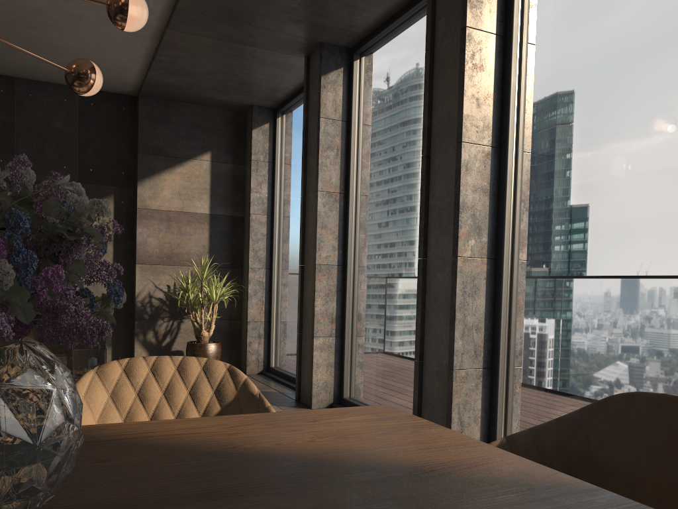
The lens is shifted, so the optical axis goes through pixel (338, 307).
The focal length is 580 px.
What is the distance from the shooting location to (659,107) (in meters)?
2.38

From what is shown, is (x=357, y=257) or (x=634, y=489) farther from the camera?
(x=357, y=257)

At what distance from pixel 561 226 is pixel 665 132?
24.4 inches

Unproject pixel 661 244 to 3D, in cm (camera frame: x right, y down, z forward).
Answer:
(130, -26, 236)

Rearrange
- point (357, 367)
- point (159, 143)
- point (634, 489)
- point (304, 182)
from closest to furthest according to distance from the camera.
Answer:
point (634, 489), point (357, 367), point (304, 182), point (159, 143)

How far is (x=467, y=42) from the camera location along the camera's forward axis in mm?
3057

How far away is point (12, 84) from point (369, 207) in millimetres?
4067

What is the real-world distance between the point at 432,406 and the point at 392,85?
2404 millimetres

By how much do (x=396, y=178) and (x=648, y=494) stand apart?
338 centimetres

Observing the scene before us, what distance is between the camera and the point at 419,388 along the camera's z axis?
3.43 m

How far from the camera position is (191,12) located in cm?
431

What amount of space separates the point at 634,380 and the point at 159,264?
5188 millimetres

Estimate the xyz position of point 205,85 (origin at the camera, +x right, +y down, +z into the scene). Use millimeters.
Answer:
(-1342, -2240, 5880)

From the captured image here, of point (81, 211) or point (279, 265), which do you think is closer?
point (81, 211)

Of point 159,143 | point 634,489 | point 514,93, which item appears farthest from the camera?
point 159,143

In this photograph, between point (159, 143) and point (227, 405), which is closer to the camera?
point (227, 405)

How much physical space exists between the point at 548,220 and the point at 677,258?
2.36 ft

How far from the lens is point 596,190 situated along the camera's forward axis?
2.66 meters

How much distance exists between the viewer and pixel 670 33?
2339 millimetres

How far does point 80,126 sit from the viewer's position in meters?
6.22

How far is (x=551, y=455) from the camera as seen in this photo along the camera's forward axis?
126 centimetres

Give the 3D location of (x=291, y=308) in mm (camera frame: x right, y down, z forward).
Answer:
(-498, 4, 6152)

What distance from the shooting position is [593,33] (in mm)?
2680
